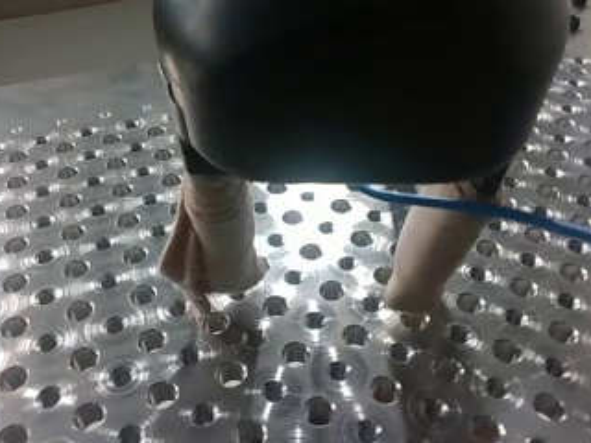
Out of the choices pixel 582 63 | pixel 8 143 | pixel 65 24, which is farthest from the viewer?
pixel 65 24

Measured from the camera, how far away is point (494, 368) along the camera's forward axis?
0.532 feet

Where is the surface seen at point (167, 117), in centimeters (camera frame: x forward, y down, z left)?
(27.2, -5.0, 6.2)

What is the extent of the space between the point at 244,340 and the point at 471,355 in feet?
0.224

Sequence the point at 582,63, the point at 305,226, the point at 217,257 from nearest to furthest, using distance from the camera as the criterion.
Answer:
the point at 217,257 → the point at 305,226 → the point at 582,63

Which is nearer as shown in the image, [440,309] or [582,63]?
[440,309]

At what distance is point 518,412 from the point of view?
0.496ft

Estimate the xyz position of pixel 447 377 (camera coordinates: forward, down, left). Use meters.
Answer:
(0.161, 0.045, -0.044)

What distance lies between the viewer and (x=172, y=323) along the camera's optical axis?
176 mm

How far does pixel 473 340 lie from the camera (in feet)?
0.557

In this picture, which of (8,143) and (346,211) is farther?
(8,143)

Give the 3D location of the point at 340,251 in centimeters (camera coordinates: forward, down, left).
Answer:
(20.0, 1.1, -1.6)

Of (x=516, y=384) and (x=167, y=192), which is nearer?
(x=516, y=384)

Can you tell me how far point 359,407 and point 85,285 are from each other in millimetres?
100

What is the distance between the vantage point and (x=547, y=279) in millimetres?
188

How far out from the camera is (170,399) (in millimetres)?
157

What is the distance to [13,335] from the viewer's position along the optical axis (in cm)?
17.5

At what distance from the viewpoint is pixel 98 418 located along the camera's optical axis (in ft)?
0.503

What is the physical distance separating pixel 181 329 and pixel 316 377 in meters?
0.045

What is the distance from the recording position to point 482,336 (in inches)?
6.72

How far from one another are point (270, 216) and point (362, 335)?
0.064 m

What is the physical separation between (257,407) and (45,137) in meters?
0.171

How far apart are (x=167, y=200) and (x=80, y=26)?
2.002 meters
